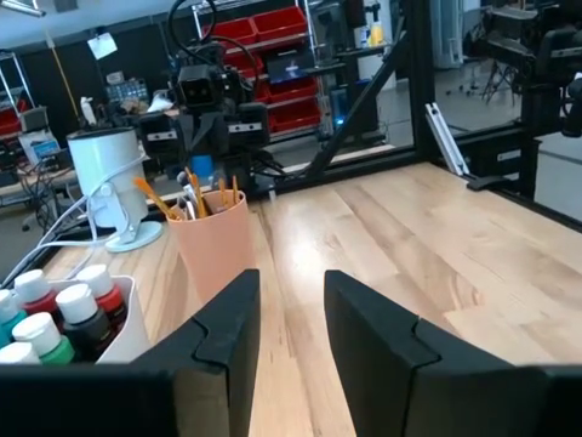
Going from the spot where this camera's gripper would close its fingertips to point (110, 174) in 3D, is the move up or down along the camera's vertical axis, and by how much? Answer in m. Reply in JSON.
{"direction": "up", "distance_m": 0.089}

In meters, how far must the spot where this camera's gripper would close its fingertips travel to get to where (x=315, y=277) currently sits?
0.353

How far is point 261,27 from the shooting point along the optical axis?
13.334 ft

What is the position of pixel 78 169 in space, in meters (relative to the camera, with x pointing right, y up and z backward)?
(-0.339, 0.078, -0.596)

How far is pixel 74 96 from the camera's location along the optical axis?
428.4 cm

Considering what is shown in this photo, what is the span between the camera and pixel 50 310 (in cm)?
35.3

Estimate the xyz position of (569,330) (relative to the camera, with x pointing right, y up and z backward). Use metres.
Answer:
(0.217, -0.088, -0.323)

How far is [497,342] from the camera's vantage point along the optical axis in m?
0.324

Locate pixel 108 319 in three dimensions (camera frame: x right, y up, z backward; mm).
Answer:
(-158, -88, -326)

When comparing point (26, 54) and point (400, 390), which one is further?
point (26, 54)

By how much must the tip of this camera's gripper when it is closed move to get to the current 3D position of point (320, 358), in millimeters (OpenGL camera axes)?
(24, -100, -227)

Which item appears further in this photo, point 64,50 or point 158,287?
point 64,50

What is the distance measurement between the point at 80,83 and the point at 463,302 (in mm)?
4940

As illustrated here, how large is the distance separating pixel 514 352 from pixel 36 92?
5.094 metres

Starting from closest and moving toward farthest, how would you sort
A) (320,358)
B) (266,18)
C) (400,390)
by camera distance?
(400,390) < (320,358) < (266,18)

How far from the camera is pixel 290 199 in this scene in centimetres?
71.7

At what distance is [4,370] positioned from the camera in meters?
0.034

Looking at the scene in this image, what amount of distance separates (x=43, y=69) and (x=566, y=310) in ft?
16.776

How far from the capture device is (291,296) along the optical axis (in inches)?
17.03

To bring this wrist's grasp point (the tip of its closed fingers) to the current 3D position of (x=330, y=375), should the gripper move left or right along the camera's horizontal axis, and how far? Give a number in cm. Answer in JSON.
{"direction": "right", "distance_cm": 3.0}

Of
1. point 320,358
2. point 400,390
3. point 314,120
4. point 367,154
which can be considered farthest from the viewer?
point 314,120

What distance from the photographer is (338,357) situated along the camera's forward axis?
0.093 meters

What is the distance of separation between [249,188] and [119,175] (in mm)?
239

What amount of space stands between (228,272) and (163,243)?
315 millimetres

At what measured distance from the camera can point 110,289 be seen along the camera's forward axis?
13.46 inches

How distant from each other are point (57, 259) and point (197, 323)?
69.5 centimetres

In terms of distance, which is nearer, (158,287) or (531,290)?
(531,290)
